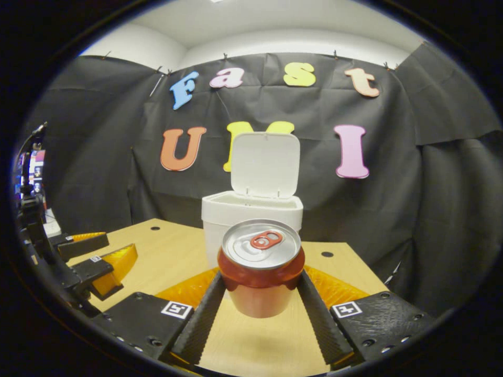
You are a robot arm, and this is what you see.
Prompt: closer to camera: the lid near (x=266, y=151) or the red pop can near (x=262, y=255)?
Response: red pop can

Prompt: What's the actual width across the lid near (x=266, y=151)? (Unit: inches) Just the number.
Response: 7.5

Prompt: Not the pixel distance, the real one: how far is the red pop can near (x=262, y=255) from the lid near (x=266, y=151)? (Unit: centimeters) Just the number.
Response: 38.7

